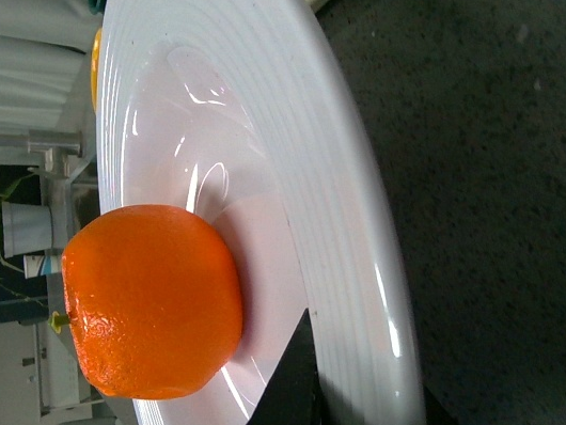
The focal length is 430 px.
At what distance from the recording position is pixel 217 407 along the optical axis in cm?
18.6

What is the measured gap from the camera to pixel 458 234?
0.521 ft

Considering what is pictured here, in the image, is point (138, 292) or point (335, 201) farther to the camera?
point (138, 292)

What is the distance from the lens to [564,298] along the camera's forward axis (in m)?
0.129

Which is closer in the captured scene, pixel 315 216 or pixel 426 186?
pixel 315 216

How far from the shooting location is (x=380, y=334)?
6.0 cm

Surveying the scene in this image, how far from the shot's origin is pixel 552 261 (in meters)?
0.131

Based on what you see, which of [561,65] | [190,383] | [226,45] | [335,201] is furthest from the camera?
[190,383]

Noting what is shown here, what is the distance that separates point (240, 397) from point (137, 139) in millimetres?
124

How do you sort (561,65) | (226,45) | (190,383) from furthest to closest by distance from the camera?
(190,383), (561,65), (226,45)

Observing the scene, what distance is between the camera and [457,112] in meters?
0.158

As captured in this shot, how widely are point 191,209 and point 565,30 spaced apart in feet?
0.503

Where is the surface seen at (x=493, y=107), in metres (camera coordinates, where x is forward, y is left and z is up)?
(0.146, -0.073, 0.036)

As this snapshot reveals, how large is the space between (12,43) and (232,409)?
2.769 feet

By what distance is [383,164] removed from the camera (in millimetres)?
190

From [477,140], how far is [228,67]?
4.07 inches

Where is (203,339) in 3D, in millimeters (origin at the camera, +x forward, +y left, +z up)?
(149, 28, -45)

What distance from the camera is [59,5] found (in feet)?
2.183

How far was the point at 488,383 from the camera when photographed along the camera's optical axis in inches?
5.94

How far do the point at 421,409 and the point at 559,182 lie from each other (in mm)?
103

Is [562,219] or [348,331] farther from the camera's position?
[562,219]

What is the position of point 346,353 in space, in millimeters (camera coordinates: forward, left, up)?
(67, -10, -23)

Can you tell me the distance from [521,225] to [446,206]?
30mm
